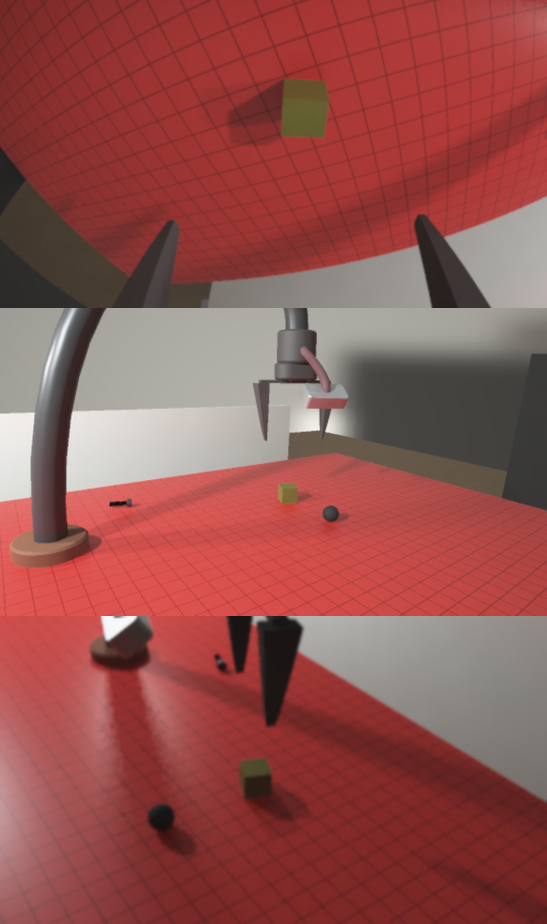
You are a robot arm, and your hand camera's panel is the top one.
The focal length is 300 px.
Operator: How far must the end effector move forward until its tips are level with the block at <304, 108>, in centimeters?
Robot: 9.2
